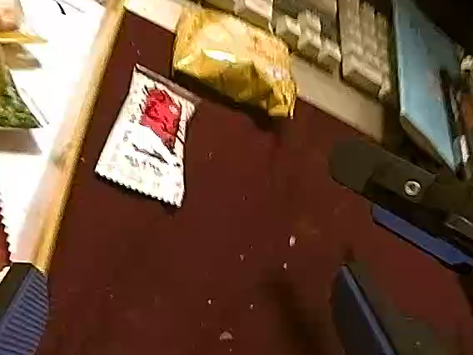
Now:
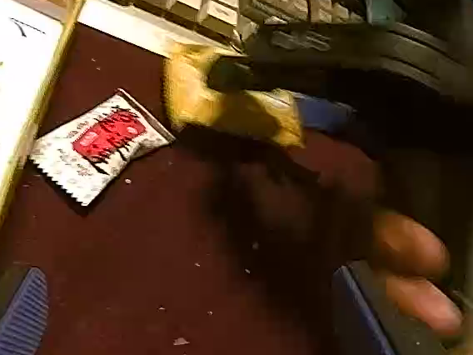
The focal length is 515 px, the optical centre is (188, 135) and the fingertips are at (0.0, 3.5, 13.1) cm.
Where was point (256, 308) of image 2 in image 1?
[289, 305]
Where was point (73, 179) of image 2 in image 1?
[122, 166]
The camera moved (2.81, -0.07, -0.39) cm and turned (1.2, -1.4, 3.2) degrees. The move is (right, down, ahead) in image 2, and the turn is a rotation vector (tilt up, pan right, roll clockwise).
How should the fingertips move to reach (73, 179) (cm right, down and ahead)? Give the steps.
Match in image 1: (122, 166)
Lens distortion: small
With the camera's turn undone = (122, 166) rotated by (-1.2, 1.4, -3.2) degrees = (137, 180)
Shift in x = 137 - 73 = 64 px
Pixels from centre = 137 - 188 = -51 px
Depth = (focal length · move right - pixels from centre · move ahead) / shift = (515 · 2.81 - (-51) · (-0.39)) / 64 = (1447.15 - 19.89) / 64 = 1427.26 / 64 = 22.3 cm
Right of the camera ≈ -5.1 cm
Down from the camera ≈ 2.0 cm
From the fingertips = (right, down, depth) - fingertips = (-5.1, 2.0, 22.3) - (0.0, 3.5, 13.1) = (-5.1, -1.5, 9.2) cm
Would closing now pinch that exact spot? no
